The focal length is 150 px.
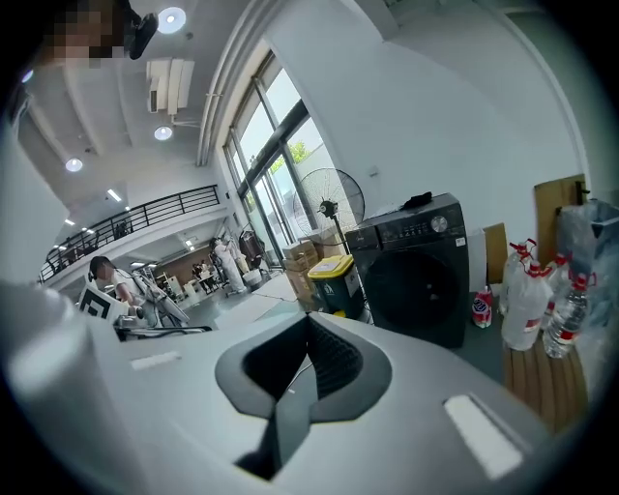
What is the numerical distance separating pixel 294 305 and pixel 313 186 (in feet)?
5.156

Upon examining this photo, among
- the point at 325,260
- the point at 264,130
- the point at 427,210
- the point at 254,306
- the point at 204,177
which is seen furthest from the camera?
the point at 204,177

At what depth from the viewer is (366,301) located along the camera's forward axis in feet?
4.689

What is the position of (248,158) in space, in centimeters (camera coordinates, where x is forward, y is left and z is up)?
(346.7, 165.1, 227.6)

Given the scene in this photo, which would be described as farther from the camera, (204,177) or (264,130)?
(204,177)

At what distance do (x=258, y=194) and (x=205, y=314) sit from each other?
3250mm

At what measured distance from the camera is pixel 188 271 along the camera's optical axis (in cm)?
617.4

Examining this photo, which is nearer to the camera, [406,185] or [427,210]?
[427,210]

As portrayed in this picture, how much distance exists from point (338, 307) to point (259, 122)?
3.845 m

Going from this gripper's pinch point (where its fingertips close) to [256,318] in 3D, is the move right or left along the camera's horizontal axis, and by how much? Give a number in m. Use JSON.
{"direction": "left", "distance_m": 0.771}

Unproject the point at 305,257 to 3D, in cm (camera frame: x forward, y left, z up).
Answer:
(169.0, 4.8, -17.9)

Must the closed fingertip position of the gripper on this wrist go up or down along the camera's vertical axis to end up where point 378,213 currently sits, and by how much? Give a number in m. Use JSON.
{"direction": "up", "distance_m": 0.269}

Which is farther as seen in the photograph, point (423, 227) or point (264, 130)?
point (264, 130)

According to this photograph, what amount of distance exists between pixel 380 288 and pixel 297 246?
1129mm

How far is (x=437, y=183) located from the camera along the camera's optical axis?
93.7 centimetres

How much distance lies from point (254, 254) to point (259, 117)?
3.565 metres

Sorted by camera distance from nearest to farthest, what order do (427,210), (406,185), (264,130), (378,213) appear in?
1. (427,210)
2. (378,213)
3. (406,185)
4. (264,130)

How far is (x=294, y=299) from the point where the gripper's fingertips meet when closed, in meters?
2.179

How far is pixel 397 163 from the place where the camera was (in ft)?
3.663

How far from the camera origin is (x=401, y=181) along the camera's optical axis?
3.773 ft

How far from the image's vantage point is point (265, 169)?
3.007 m

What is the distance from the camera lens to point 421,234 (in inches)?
21.60

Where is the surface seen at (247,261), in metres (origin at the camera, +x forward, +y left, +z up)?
(4.075, 1.820, -0.565)

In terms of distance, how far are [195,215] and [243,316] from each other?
13.982 ft

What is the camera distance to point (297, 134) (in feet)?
7.032

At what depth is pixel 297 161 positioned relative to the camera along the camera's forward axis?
237.0cm

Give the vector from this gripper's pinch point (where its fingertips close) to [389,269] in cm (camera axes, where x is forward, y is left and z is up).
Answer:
(60.0, -42.7, -8.9)
